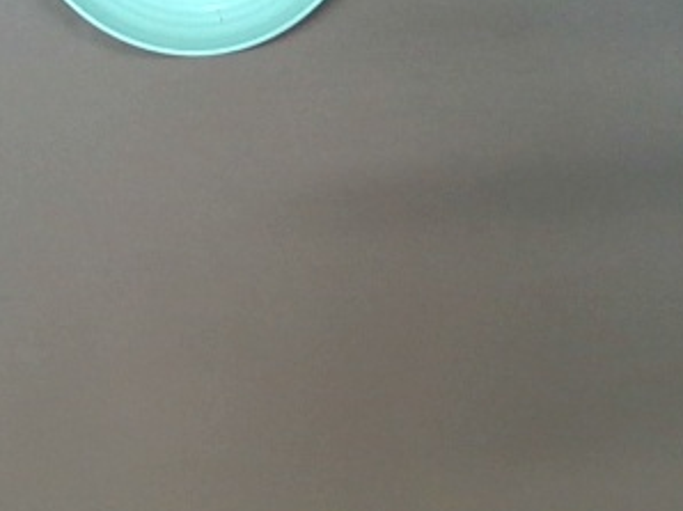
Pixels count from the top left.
Looking at point (200, 280) and point (606, 491), the one further back is point (606, 491).
The camera sees point (537, 379) at a depth of 0.618m.
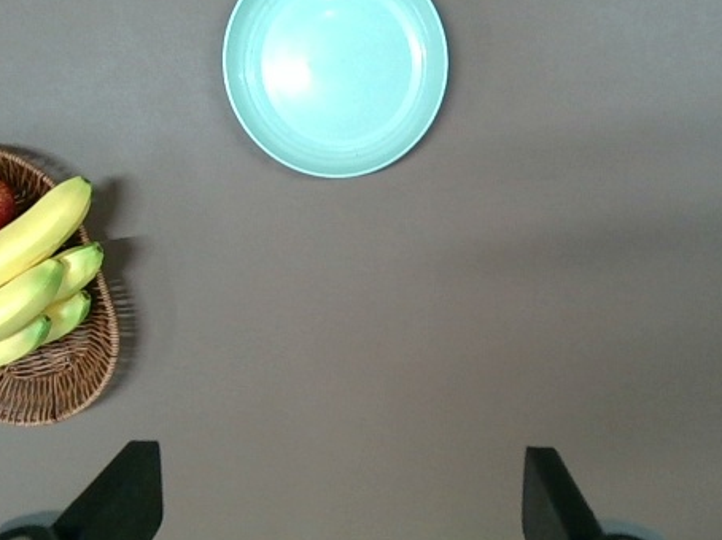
The camera sees point (232, 345) at a depth of 0.633m.
